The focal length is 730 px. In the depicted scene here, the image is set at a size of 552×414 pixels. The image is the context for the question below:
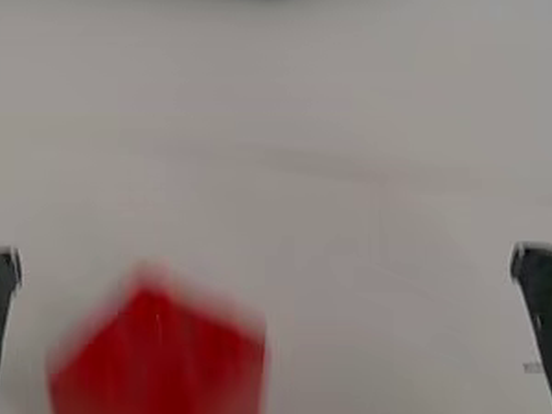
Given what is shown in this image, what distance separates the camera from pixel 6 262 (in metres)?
0.10

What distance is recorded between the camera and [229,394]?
140 mm

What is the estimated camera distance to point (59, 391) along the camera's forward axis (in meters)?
0.14

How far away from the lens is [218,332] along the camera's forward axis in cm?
14.8

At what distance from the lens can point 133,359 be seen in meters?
0.14

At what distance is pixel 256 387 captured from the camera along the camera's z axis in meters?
0.15

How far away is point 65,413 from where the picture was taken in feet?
0.47

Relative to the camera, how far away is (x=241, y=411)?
0.15 metres
